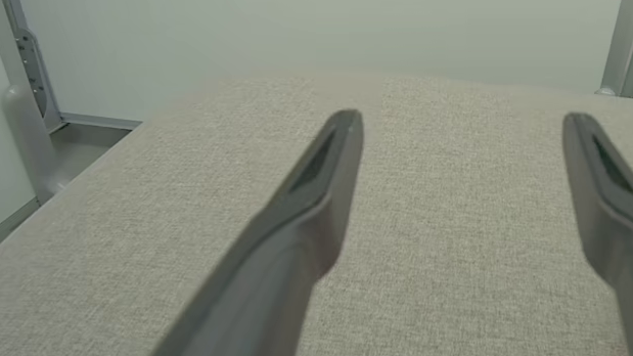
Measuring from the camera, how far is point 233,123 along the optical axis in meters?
0.426

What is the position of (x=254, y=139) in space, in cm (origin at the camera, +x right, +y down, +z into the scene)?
(-4.5, -3.0, 39.8)

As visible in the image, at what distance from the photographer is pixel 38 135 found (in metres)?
0.790

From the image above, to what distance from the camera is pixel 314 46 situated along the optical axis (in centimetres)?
80.6

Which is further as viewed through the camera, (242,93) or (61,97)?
(61,97)

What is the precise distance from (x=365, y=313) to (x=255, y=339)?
196 mm

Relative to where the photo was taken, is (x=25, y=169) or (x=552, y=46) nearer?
(x=552, y=46)

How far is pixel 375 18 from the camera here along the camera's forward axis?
0.746 metres

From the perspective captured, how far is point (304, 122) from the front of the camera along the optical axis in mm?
410

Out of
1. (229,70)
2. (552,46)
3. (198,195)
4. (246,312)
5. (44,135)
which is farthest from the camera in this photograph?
(229,70)

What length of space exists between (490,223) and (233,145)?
0.655ft

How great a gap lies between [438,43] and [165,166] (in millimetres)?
492

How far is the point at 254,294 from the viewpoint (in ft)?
0.241

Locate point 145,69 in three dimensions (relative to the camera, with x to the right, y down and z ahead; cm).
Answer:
(-28.6, -19.0, 92.6)

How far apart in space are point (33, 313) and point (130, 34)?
694 mm

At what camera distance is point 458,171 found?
1.096 feet

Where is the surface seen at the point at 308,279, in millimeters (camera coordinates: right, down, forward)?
(-1, 16, 84)

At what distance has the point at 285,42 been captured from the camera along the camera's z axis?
0.817 m

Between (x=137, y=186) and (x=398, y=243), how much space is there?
18.5 cm

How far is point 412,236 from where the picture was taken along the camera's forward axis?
0.292m

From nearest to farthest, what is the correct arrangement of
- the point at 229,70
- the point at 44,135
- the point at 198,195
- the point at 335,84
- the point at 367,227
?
the point at 367,227
the point at 198,195
the point at 335,84
the point at 44,135
the point at 229,70

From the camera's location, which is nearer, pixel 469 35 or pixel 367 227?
pixel 367 227

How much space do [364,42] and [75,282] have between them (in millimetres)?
572
